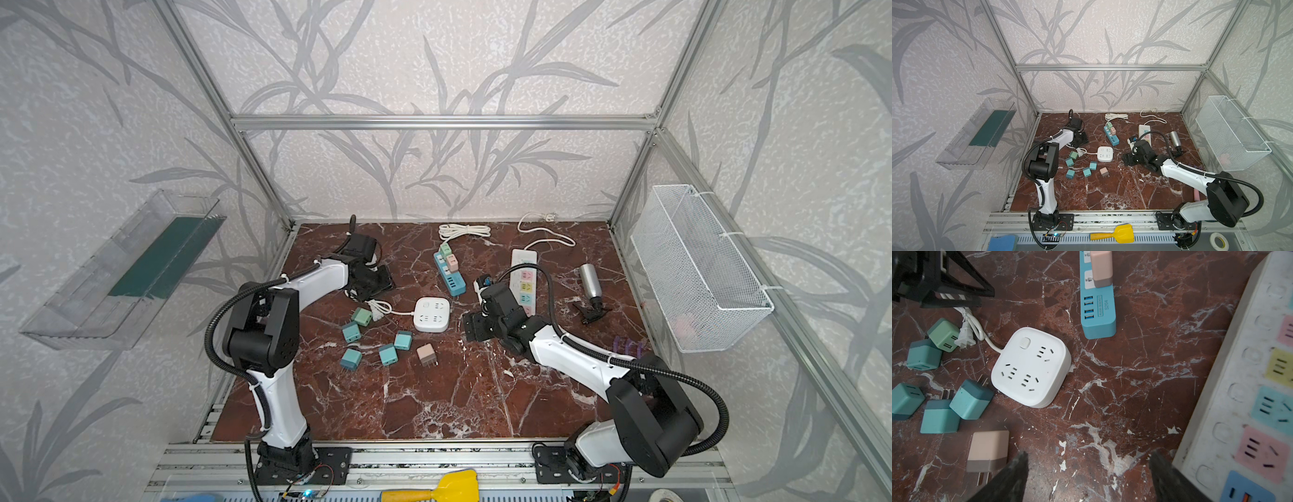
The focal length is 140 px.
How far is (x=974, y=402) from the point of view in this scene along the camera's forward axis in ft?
0.670

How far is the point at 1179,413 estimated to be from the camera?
17.4 centimetres

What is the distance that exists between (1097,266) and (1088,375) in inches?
5.23

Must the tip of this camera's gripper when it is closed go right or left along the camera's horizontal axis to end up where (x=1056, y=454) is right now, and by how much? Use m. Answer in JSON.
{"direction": "left", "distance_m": 0.039}

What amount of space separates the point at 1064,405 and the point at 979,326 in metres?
0.216

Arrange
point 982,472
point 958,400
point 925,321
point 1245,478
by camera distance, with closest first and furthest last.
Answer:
1. point 1245,478
2. point 982,472
3. point 958,400
4. point 925,321

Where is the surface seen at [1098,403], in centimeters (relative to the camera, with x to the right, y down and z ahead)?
(1.6, 3.5, 19.6)

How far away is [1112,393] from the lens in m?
0.196

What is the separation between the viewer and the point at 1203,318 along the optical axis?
0.201 meters

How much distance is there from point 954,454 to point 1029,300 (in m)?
0.271

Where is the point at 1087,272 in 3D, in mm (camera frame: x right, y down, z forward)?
(1, -153, 221)

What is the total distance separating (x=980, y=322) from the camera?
280mm

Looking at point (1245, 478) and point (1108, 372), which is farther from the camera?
point (1108, 372)

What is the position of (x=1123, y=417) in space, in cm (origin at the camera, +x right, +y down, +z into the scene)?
(4.8, 4.9, 18.6)

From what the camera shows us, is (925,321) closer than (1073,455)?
No

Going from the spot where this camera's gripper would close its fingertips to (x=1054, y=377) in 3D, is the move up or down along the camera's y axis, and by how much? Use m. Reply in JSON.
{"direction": "up", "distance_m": 0.050}

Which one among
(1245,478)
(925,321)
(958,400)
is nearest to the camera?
(1245,478)

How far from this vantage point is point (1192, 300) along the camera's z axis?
0.211 meters

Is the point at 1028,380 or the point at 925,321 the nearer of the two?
the point at 1028,380

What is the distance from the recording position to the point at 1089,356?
0.217 metres

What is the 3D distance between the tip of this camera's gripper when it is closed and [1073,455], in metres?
0.102

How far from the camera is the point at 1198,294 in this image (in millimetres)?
211

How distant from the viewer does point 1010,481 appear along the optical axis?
0.073 meters

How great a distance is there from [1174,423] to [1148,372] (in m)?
0.067

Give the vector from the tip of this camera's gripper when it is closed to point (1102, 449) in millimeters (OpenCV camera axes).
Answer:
(20, 36, 86)

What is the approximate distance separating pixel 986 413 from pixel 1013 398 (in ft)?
0.247

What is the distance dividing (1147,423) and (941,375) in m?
0.362
